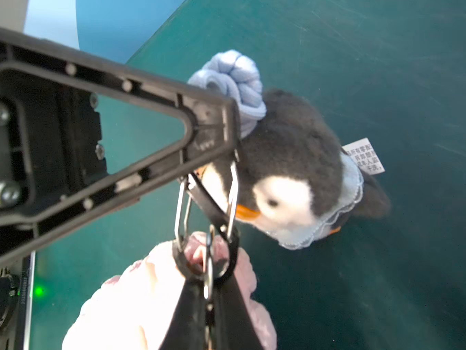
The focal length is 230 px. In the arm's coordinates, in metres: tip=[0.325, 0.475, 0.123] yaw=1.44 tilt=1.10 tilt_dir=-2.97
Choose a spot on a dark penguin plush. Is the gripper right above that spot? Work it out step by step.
Dark penguin plush: at (303, 186)
Spot straight below the gripper: (270, 291)
Error right in the image ≈ 0.046 m
Error up in the image ≈ 0.032 m
Image right, in the arm's axes = (cos(yaw), sin(yaw)) = (cos(1.44), sin(1.44)) = (0.130, 0.991)
Image up, in the arm's axes = (-sin(yaw), cos(yaw)) = (-0.991, 0.130)
Move = error right · image right + error up · image up = 0.046 · (0.130, 0.991) + 0.032 · (-0.991, 0.130) = (-0.026, 0.050) m
New position = tip + move = (0.325, 0.475) + (-0.026, 0.050) = (0.299, 0.525) m
Length of the move = √((-0.026)² + 0.050²) = 0.056 m
Lined up (within 0.02 m)? 0.056 ≥ 0.02, so no
